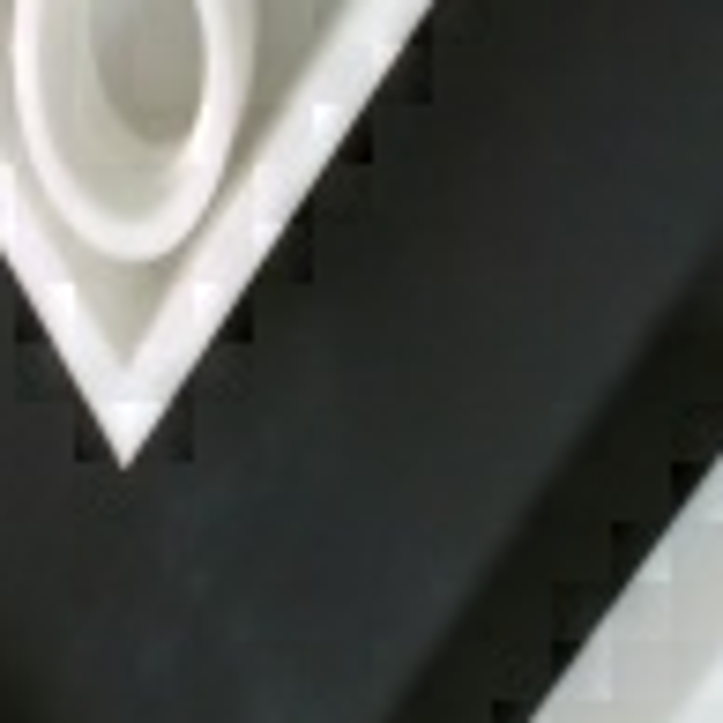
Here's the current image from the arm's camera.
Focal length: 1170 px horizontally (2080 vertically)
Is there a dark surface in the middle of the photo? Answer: Yes, a dark surface fills the middle of the photo.
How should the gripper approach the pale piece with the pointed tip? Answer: Move in slowly and grip it gently by its straight sides, keeping pressure off the tip.
What distance separates the spot at pixel (137, 33) from the camera (cm)? Answer: Roughly 19.7 cm
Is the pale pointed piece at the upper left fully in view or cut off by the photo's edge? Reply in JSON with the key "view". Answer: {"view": "cut off"}
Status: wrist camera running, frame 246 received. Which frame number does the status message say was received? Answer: The status message says frame 246 was received.
